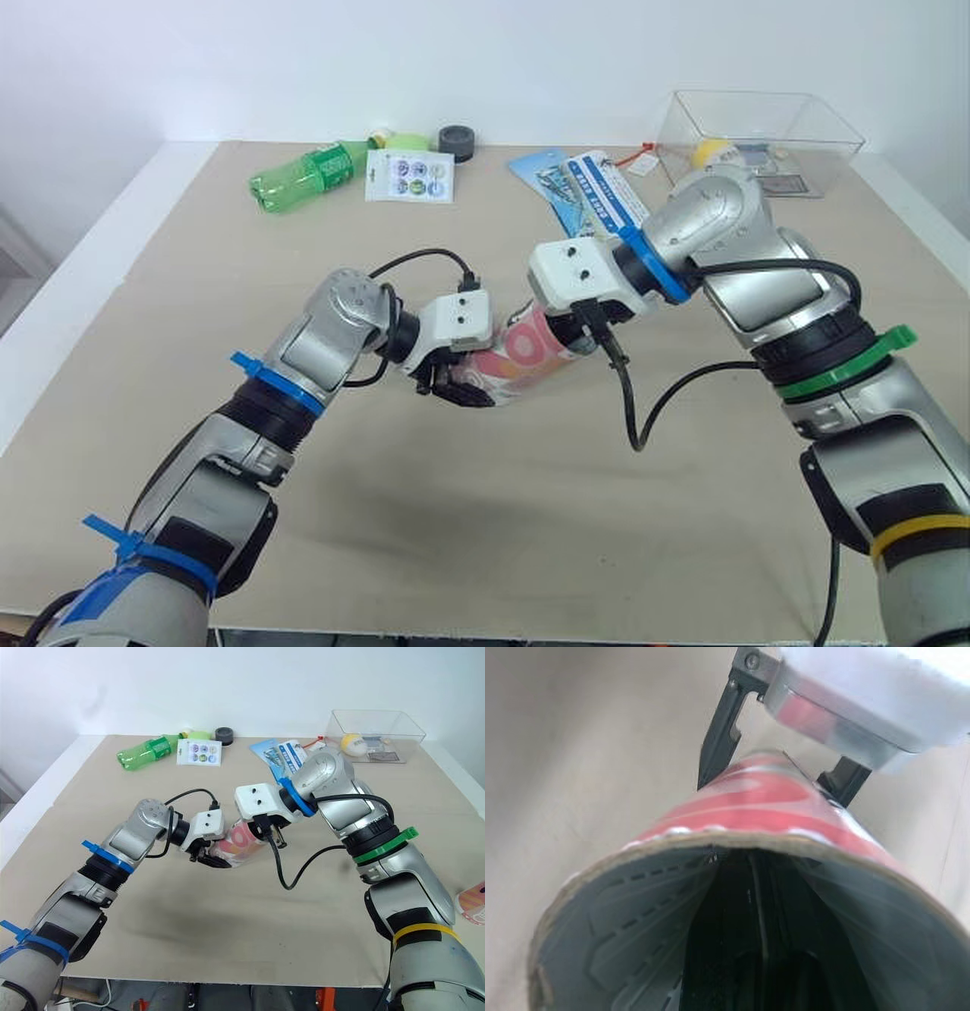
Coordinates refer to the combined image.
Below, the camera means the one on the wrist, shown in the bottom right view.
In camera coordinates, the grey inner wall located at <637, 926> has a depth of 62 millimeters.
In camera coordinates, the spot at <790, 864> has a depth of 72 millimeters.
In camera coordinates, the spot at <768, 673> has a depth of 112 millimeters.
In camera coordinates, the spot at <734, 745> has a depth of 135 millimeters.
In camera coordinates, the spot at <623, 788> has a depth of 175 millimeters.
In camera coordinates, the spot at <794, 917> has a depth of 60 millimeters.
